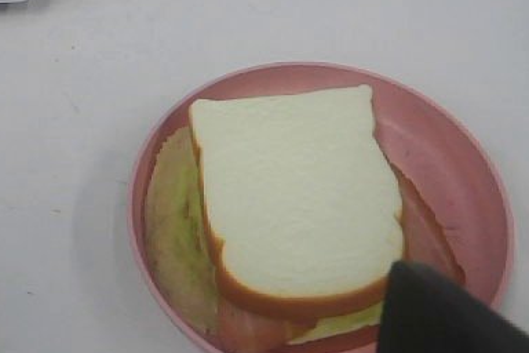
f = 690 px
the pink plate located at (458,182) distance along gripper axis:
26.8 cm
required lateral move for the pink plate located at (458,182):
right
